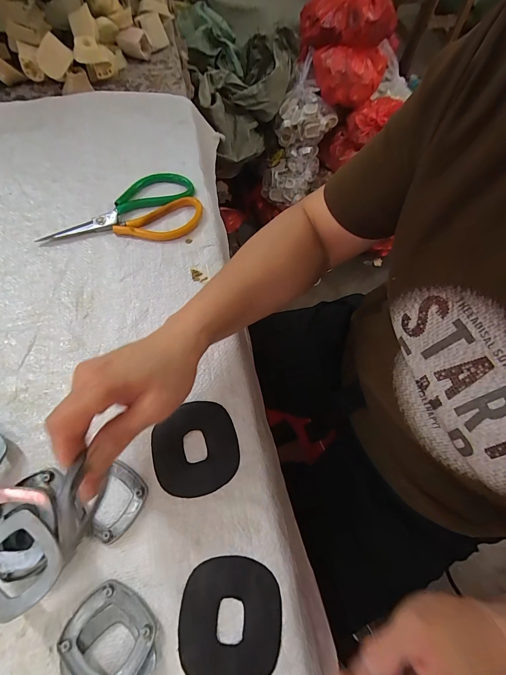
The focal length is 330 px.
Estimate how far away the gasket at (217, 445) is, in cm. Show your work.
Edge pixels: (196, 401), (196, 498)
Actual span ≈ 9.0 cm
Span in pixels = 498 - 401 = 97 px
Distance from the camera = focal length × actual span / span in pixels = 330 × 9.0 / 97 = 30.6 cm
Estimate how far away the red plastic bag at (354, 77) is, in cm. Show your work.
Edge pixels: (312, 64), (387, 64)
Actual span ≈ 23.1 cm
Span in pixels = 387 - 312 = 75 px
Distance from the camera = focal length × actual span / span in pixels = 330 × 23.1 / 75 = 101.6 cm
